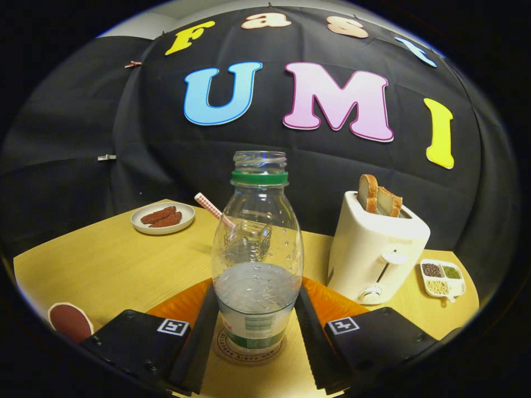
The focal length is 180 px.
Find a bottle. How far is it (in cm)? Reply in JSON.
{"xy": [256, 247], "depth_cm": 9.6}
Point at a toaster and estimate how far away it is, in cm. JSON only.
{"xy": [379, 241], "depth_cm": 18.3}
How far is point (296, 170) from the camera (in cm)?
52.3
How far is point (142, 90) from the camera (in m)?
0.596
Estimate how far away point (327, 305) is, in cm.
9.2
